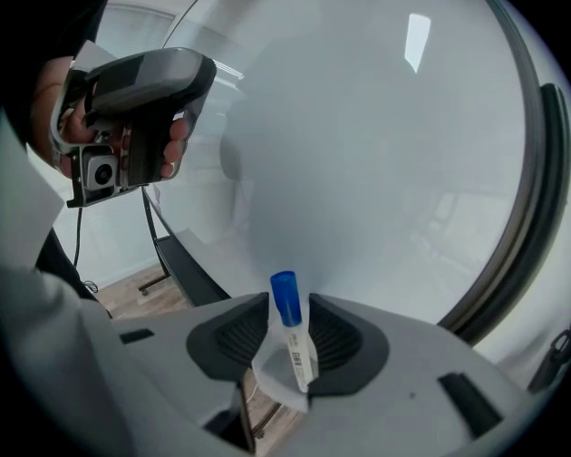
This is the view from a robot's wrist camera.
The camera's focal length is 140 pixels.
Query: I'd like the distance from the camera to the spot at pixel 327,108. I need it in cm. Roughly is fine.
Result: Its depth is about 8 centimeters.
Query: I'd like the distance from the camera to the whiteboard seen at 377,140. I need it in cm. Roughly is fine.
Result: Its depth is about 6 centimeters.
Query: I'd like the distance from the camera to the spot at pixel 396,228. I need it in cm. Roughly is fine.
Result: Its depth is about 7 centimeters.
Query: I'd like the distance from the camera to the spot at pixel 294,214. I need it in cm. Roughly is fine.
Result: Its depth is about 11 centimeters.
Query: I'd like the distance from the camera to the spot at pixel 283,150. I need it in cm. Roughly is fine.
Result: Its depth is about 10 centimeters.
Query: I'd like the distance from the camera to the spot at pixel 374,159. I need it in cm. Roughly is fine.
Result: Its depth is about 7 centimeters.
